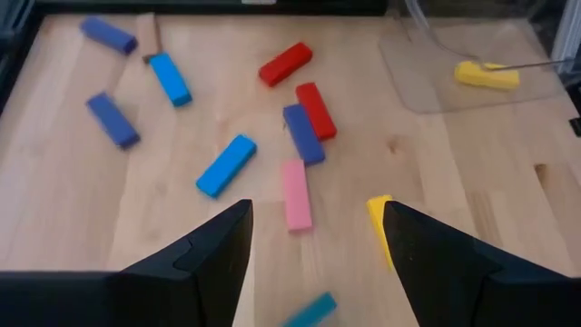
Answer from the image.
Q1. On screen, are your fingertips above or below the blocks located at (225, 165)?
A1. below

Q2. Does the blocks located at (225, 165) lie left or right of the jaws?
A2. left

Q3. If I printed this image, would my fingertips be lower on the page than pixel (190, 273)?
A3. no

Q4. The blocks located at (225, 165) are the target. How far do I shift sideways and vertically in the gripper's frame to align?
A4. left: 8 centimeters and down: 5 centimeters

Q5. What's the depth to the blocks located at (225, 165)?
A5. approximately 31 centimeters

